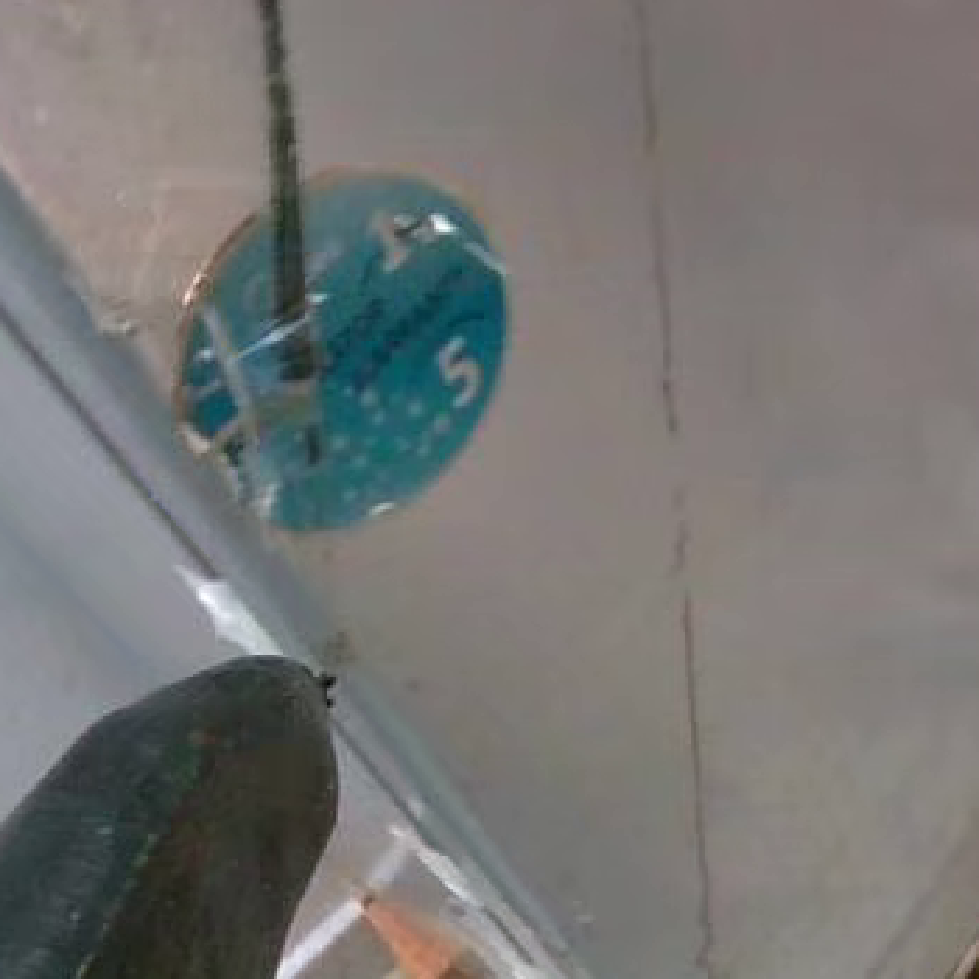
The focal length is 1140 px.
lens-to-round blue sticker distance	22.3 centimeters
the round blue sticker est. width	7.2 centimeters
